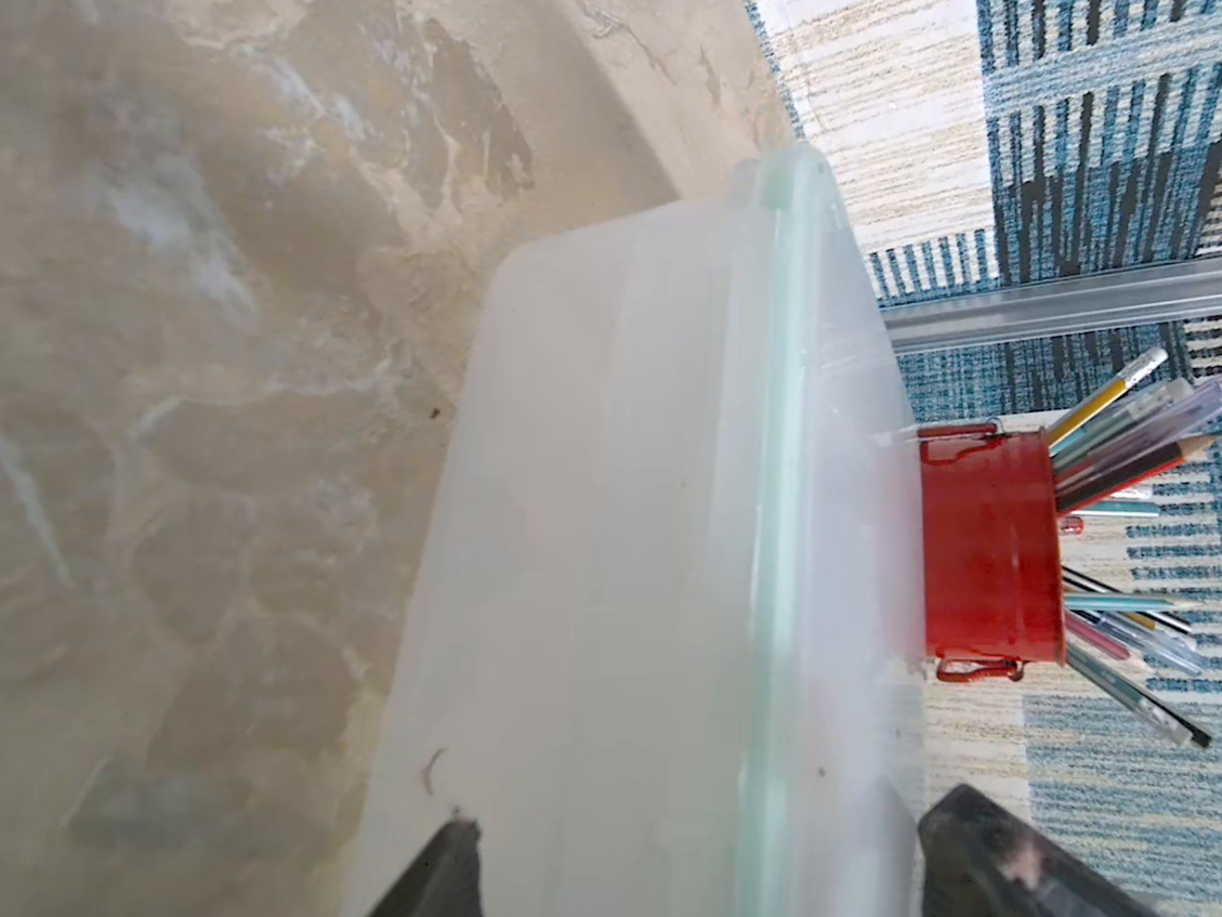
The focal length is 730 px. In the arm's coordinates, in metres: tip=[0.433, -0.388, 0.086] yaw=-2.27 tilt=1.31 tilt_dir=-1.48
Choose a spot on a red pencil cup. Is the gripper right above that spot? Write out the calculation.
Red pencil cup: at (991, 533)
Going straight down, the gripper lands at: (709, 851)
Error right in the image ~ 0.202 m
Error up in the image ~ 0.069 m
Image right, in the arm's axes = (cos(yaw), sin(yaw)) = (cos(-2.27), sin(-2.27)) = (-0.644, -0.765)
Image up, in the arm's axes = (-sin(yaw), cos(yaw)) = (0.765, -0.644)
Move = error right * image right + error up * image up = 0.202 * (-0.644, -0.765) + 0.069 * (0.765, -0.644) = (-0.077, -0.199) m
Goal = tip + move = (0.433, -0.388) + (-0.077, -0.199) = (0.356, -0.587) m
Distance to move = sqrt((-0.077)**2 + (-0.199)**2) = 0.213 m
Lined up (within 0.02 m)? 0.213 >= 0.02, so no
